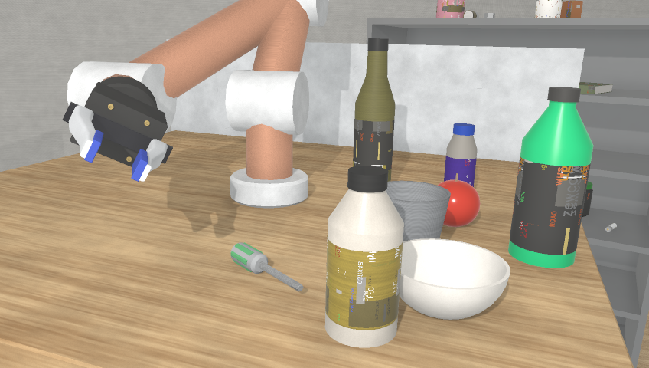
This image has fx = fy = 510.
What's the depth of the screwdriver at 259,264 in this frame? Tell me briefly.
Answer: It's roughly 49.8 centimetres from the lens.
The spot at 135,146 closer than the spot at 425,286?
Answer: No.
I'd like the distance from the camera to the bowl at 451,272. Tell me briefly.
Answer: Looks like 48.3 centimetres.
